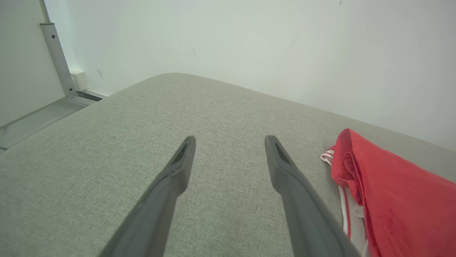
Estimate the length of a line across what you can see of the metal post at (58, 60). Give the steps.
True size ≈ 29.1 cm
Opposite edges: (46, 22), (71, 98)
Size in the image = sqrt((71 - 46)^2 + (98 - 22)^2) = 80 px
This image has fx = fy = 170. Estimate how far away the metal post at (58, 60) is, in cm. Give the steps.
Distance from the camera = focal length * true size / size in the image = 170 * 29.1 / 80 = 61.8 cm
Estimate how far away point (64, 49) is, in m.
0.748
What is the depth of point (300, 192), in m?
0.069
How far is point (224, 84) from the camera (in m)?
0.459
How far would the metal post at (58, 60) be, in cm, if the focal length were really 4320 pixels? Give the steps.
Distance from the camera = focal length * true size / size in the image = 4320 * 29.1 / 80 = 1571.4 cm
